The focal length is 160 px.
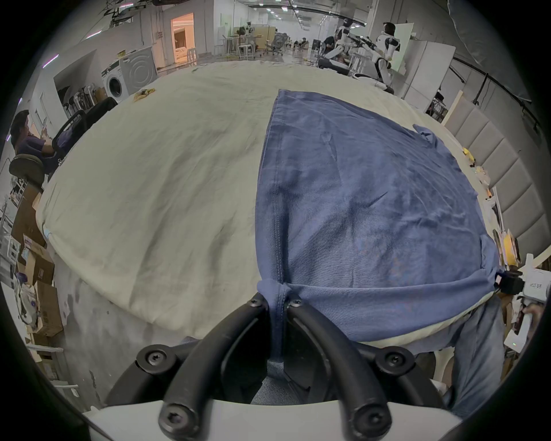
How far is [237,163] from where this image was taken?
181mm

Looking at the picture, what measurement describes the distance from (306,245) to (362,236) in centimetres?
6.0

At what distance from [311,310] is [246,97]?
38.7cm

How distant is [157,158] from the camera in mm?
181

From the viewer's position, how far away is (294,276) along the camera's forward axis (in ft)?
0.405

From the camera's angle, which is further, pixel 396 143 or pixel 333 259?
pixel 396 143

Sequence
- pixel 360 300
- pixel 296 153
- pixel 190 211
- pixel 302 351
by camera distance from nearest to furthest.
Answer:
pixel 302 351, pixel 360 300, pixel 190 211, pixel 296 153

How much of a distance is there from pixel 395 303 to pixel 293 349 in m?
0.111

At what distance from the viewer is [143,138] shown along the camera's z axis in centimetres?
20.7

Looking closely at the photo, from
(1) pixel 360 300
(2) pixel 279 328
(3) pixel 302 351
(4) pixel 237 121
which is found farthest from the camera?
(4) pixel 237 121

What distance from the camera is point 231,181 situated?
6.61 inches

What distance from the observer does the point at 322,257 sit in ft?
0.434

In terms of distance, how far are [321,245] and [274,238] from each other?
0.041 m

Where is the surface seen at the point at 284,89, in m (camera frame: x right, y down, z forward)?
(0.024, -0.342, 0.332)

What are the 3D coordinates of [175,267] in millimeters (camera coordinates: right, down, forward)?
(-89, 41, 124)

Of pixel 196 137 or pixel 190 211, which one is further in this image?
pixel 196 137

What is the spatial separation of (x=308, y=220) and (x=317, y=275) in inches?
1.99

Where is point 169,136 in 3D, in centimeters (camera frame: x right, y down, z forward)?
(-17.3, -13.8, 20.6)

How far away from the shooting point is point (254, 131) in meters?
0.217

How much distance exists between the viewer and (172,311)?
0.110 m

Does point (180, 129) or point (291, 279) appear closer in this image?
point (291, 279)

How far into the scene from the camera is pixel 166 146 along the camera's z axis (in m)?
0.193

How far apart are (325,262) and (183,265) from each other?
123 mm
